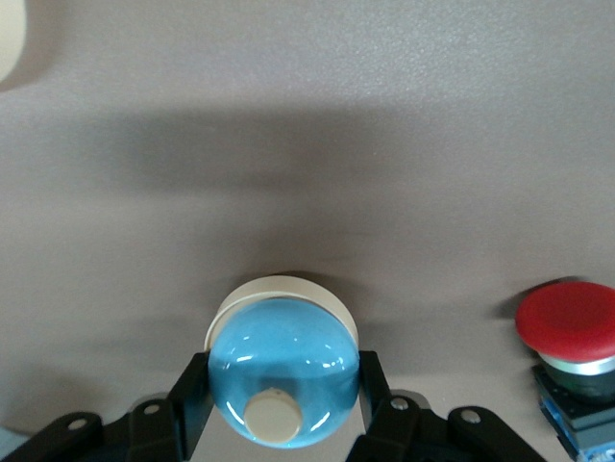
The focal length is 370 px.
Where in the image can you see the red-capped button? It may not be in the frame, in which case answer "NOT_FOUND".
Answer: <567, 322>
